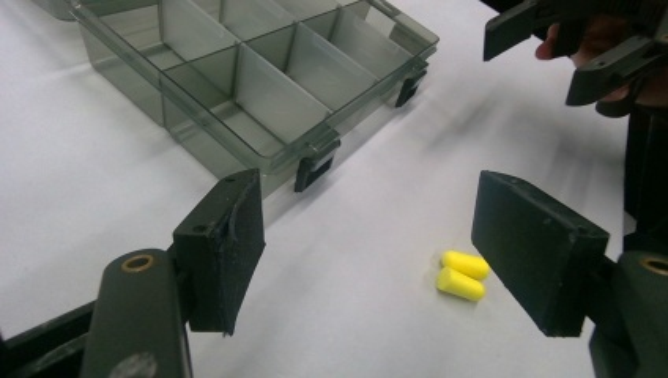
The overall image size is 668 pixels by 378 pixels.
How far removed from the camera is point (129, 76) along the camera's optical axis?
17.0 cm

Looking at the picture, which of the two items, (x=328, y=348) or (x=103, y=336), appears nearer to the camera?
(x=103, y=336)

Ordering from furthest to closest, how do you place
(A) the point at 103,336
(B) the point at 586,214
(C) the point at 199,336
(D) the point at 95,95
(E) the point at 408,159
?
(B) the point at 586,214 > (E) the point at 408,159 > (D) the point at 95,95 > (C) the point at 199,336 > (A) the point at 103,336

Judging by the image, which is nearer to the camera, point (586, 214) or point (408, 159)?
point (408, 159)

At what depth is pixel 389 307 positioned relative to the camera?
0.166 meters

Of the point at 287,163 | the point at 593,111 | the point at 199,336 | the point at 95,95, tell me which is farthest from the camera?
the point at 593,111

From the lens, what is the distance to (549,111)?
34.5cm

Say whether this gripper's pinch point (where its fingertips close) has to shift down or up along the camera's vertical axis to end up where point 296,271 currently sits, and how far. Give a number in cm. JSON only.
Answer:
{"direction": "down", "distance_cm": 3.7}

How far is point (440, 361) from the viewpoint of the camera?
0.524 ft

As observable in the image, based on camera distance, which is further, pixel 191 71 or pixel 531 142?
pixel 531 142

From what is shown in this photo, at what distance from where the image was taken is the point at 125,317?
5.3 cm

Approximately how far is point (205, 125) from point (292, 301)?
8.6 cm

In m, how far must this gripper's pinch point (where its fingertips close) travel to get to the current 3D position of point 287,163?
0.059

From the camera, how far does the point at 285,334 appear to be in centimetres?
14.4

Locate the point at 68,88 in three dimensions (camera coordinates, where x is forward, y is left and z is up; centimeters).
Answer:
(17.7, 13.9, 5.3)

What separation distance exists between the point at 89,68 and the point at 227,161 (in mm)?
107

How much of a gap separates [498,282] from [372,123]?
12.9 centimetres

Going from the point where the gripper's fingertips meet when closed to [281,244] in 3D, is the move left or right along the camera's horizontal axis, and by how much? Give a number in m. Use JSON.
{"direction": "left", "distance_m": 0.036}

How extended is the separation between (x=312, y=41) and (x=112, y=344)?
19.9cm

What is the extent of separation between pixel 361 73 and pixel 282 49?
2.12 inches

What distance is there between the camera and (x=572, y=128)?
0.342m

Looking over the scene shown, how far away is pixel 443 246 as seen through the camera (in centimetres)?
20.0

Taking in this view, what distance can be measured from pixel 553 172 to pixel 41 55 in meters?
0.362

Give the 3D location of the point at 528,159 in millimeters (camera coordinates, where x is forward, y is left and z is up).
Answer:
(282, -161, 24)

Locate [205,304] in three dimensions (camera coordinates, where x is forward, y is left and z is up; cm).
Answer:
(7.0, 2.6, -2.4)

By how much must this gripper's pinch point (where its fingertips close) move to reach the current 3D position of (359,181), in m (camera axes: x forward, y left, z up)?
(0.095, -0.006, 0.006)

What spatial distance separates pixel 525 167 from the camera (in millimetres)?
275
